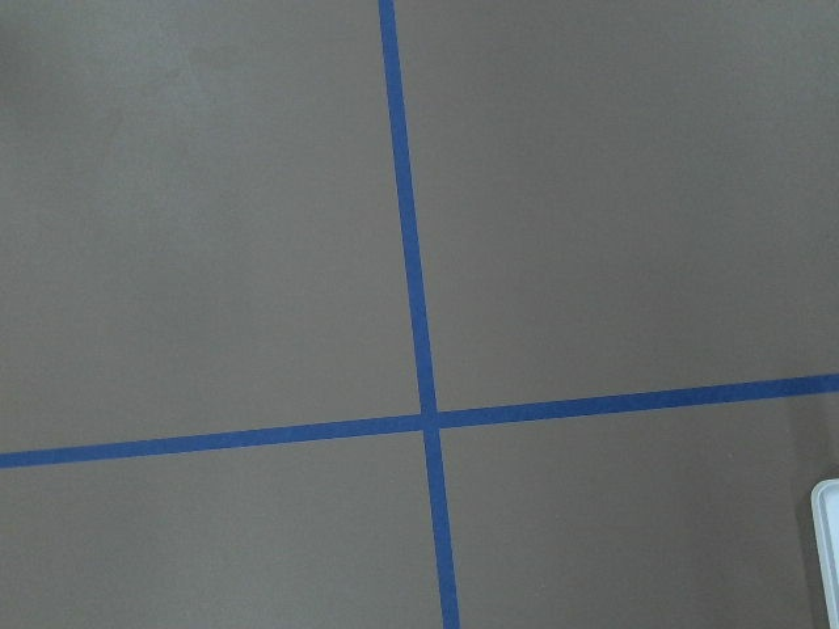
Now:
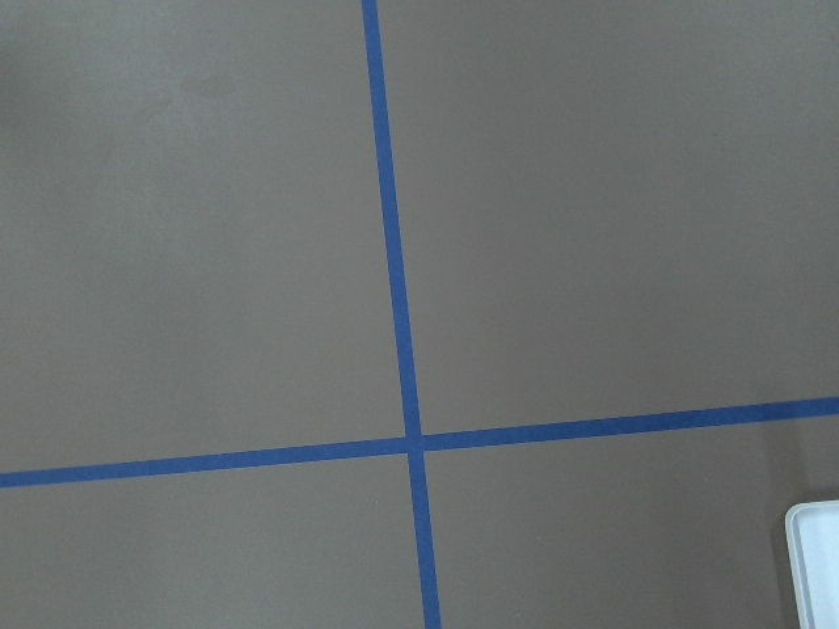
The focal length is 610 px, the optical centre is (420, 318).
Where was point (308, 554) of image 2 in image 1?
[321, 535]
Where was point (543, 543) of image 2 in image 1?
[562, 521]
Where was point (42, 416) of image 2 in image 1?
[47, 394]
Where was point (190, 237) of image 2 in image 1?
[199, 211]
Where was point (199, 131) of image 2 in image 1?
[208, 103]
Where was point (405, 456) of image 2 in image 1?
[421, 434]
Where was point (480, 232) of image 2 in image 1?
[497, 205]
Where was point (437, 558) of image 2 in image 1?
[453, 538]
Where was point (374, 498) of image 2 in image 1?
[388, 477]
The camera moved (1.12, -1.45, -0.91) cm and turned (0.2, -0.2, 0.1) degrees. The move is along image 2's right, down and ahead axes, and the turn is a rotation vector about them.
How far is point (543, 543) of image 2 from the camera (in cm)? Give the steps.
Same point in image 1: (562, 521)
Lens distortion: small
Without the rotation = (562, 521) rotated by (-0.2, 0.2, -0.1) degrees = (565, 523)
Shift in x = 565 - 543 = 22 px
Pixels from centre = 565 - 420 = 145 px
Depth = (focal length × move right - pixels from centre × move ahead) / shift = (610 × 1.12 - 145 × (-0.91)) / 22 = (683.2 - (-131.95)) / 22 = 815.15 / 22 = 37.1 cm
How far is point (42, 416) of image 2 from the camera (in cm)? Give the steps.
Same point in image 1: (47, 394)
Lens distortion: small
Without the rotation = (47, 394) rotated by (-0.2, 0.2, -0.1) degrees = (50, 397)
Shift in y = 397 - 416 = -19 px
Pixels from centre = 397 - 318 = 79 px
Depth = (focal length × move down - pixels from centre × move ahead) / shift = (610 × (-1.45) - 79 × (-0.91)) / (-19) = (-884.5 - (-71.89)) / (-19) = -812.61 / (-19) = 42.8 cm
